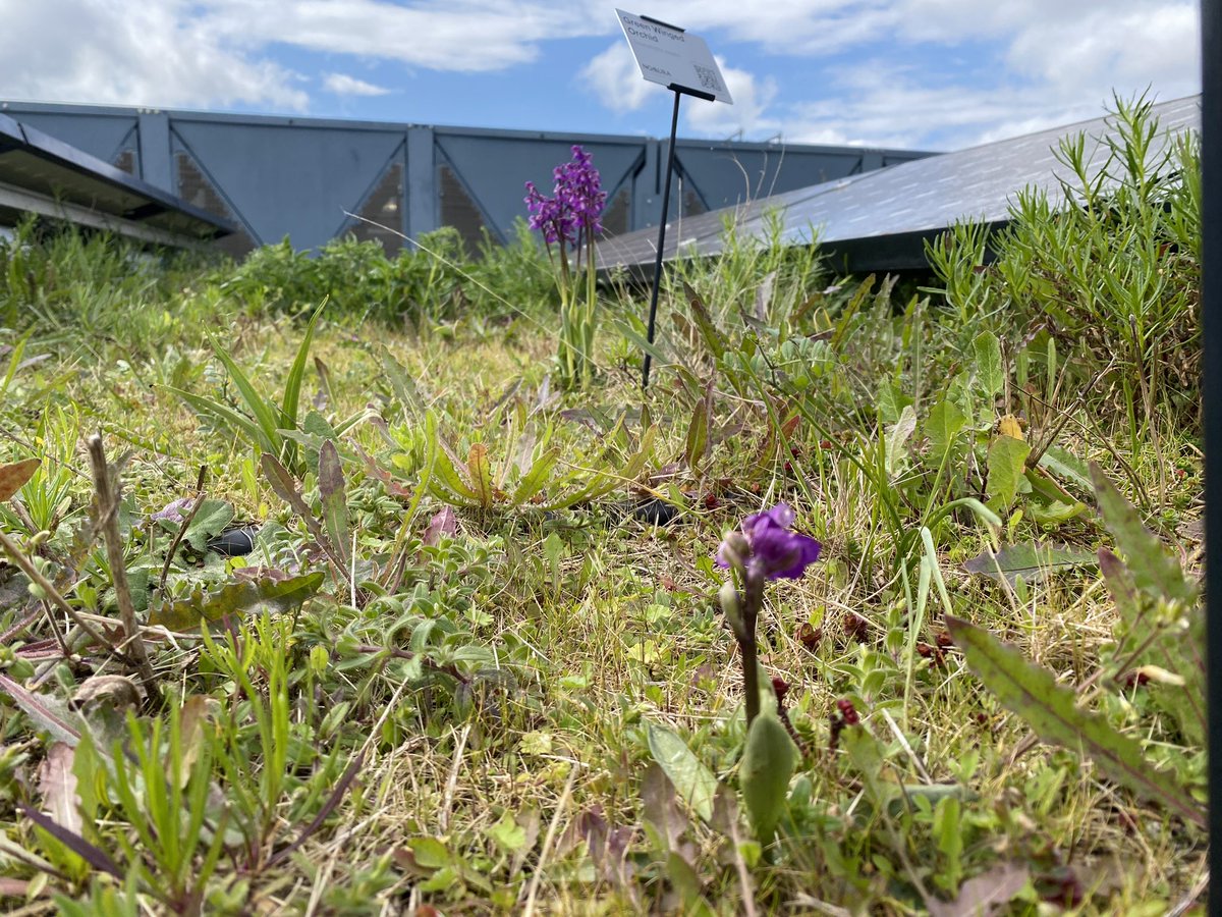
Camera-wise, the black metal stake @ <660, 240> or the broad green leaf @ <1064, 717>, which is closer?
A) the broad green leaf B) the black metal stake
A
Compare the depth of the white sign card and the rosette of leaves @ <528, 471>; which is closer to the camera?
A) the white sign card B) the rosette of leaves
B
